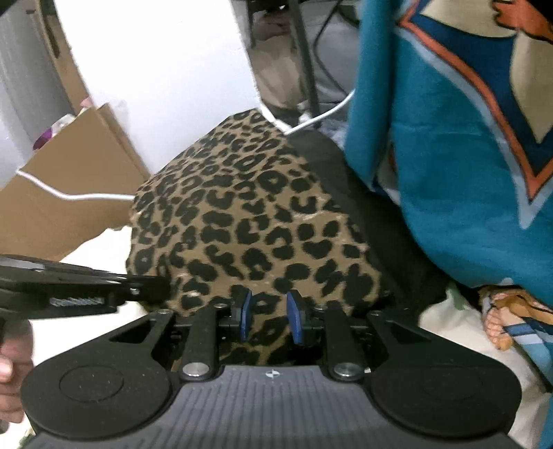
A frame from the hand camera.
Query: From where this photo was taken, how far away is point column 365, row 298? Tell me briefly.
Result: Along the camera's viewing axis, point column 365, row 298 is 15.6 centimeters out.
Query: Report the depth value at point column 488, row 219. Tell me briefly.
Result: The depth of point column 488, row 219 is 13.3 centimeters.
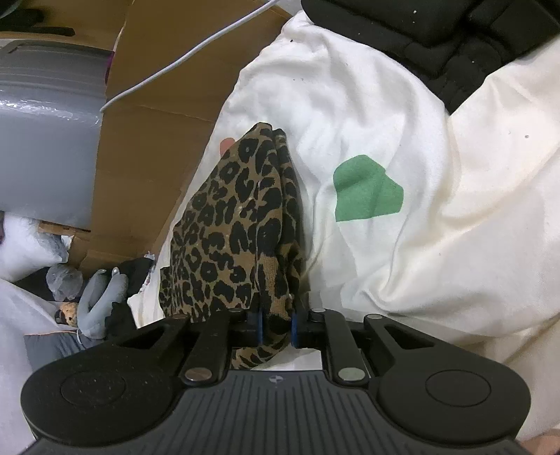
Query: From where this photo was taken, how far away is point column 415, row 64? Tell me briefly.
Result: Along the camera's viewing axis, point column 415, row 64 is 10.5 centimeters out.
Query: Report the depth value at point column 85, row 121. Tell me briefly.
Result: The depth of point column 85, row 121 is 41.0 centimeters.
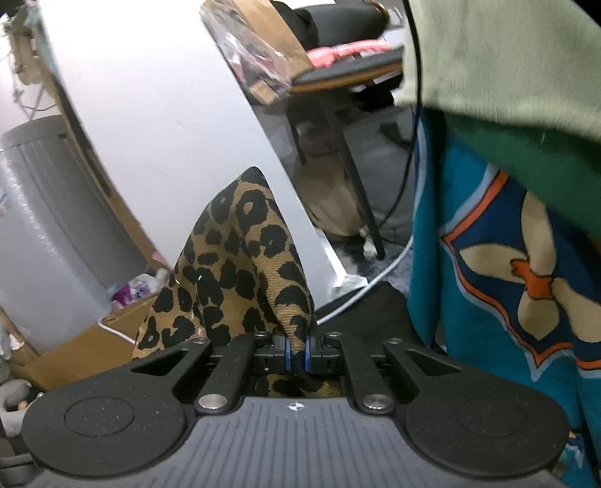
Query: From where this photo was taken, how far away is point column 469, row 91? Tell me briefly.
Result: Along the camera's viewing axis, point column 469, row 91 is 10.4 centimeters out.
Query: Report the depth value at point column 494, row 262. Tell me briefly.
Result: The depth of point column 494, row 262 is 15.8 centimeters.
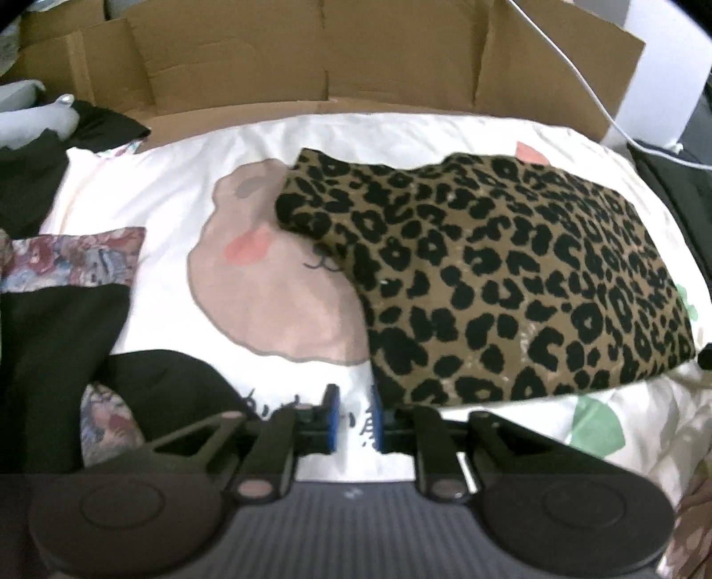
Query: From where this photo was taken, how far away is point column 231, row 381? Tell me briefly.
Result: Along the camera's viewing axis, point column 231, row 381 is 18.8 centimeters out.
Query: Report the depth value at point column 492, row 97. Tell me briefly.
Result: The depth of point column 492, row 97 is 35.6 centimeters.
